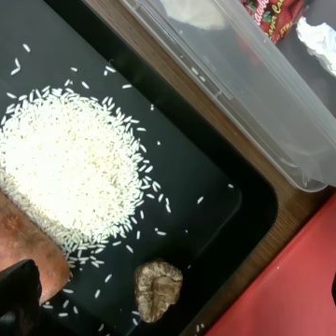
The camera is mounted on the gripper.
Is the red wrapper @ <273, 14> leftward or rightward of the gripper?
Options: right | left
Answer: right
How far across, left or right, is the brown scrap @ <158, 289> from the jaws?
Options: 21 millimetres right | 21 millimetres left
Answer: 21 millimetres left
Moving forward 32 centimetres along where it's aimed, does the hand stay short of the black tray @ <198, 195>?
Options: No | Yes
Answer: No
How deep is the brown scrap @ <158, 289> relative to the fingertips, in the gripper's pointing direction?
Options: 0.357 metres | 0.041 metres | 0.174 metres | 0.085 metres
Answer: 0.085 metres
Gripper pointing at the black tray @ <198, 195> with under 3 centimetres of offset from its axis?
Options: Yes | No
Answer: No
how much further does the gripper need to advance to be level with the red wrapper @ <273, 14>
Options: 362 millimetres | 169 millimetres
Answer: 169 millimetres
